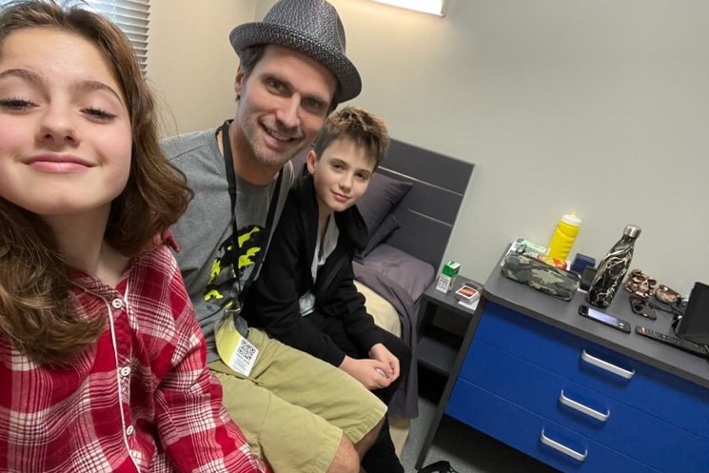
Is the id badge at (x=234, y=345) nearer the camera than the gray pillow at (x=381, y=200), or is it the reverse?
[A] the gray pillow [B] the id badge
[B] the id badge

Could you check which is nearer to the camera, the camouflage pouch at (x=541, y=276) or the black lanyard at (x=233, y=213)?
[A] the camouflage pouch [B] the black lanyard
[B] the black lanyard

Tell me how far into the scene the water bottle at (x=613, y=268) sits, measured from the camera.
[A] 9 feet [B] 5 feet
[B] 5 feet

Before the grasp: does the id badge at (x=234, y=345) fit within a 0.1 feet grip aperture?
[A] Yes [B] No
[B] No

